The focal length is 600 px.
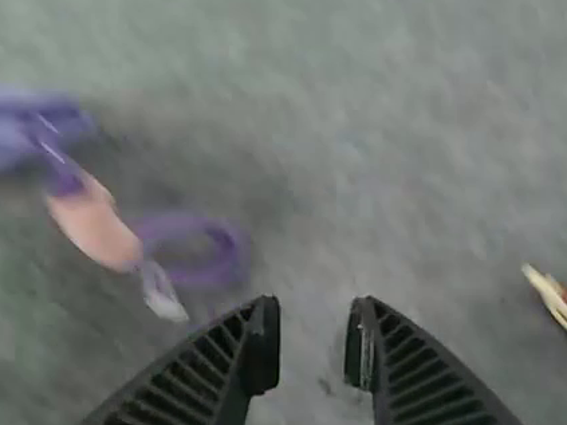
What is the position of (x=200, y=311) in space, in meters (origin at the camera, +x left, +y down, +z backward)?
(0.039, 0.046, -0.289)

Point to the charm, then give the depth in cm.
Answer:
(93,225), 18.9 cm

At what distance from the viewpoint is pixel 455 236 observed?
298mm

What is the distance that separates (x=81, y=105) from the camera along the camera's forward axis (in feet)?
1.13

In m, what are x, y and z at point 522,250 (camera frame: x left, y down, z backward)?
(-0.119, 0.019, -0.294)

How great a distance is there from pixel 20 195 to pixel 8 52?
0.322 ft

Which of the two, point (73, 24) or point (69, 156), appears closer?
point (69, 156)

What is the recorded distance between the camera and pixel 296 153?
1.064 ft

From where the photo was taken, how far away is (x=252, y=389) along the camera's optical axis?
117mm

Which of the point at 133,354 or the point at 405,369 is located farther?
the point at 133,354

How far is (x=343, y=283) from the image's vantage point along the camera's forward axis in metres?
0.29

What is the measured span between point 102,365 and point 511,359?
18.4 centimetres

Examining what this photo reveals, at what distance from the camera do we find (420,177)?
31.4 centimetres

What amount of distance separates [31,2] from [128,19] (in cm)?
6.3

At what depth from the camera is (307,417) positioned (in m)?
0.27

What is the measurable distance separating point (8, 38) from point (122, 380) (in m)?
0.22

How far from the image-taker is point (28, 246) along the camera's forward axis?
1.010 ft

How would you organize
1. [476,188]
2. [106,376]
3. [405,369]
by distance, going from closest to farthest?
[405,369] < [106,376] < [476,188]
